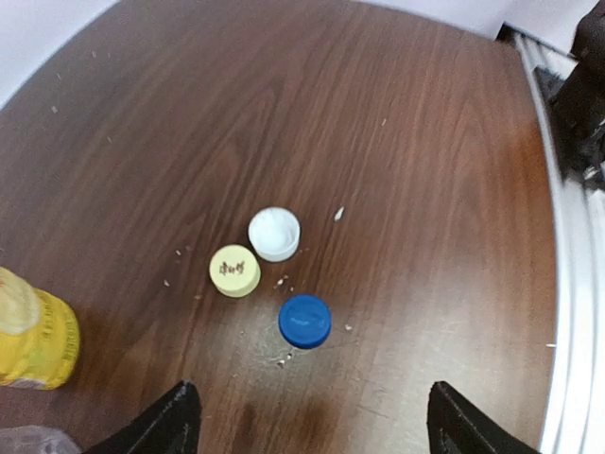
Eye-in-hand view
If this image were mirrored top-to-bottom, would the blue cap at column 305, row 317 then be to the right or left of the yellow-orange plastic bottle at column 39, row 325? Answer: right
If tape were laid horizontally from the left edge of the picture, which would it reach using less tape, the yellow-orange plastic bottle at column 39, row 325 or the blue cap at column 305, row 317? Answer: the yellow-orange plastic bottle
